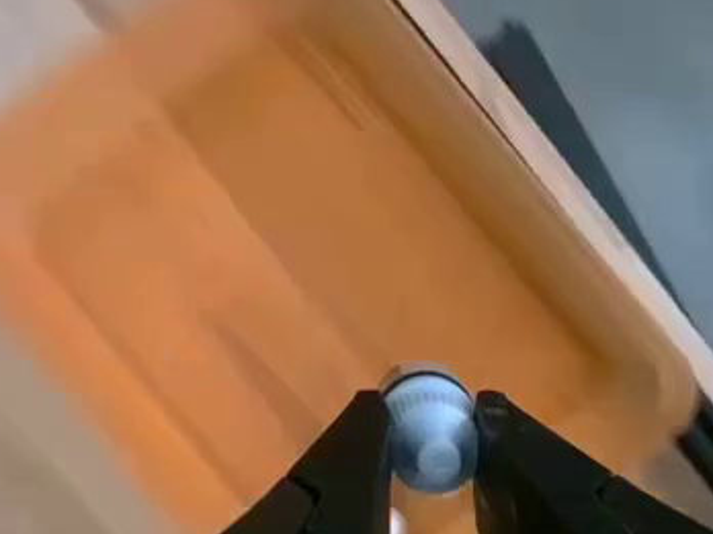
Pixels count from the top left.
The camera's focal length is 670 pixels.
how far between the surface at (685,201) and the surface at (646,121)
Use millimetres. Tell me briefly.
163 mm or so.

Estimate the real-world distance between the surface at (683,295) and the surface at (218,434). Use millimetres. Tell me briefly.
That's roughly 1117 mm.

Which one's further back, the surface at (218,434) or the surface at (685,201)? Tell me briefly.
I'd go with the surface at (685,201).

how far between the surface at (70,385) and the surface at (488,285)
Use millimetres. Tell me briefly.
About 196 mm.

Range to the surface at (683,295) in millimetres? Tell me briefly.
Approximately 1196 mm.

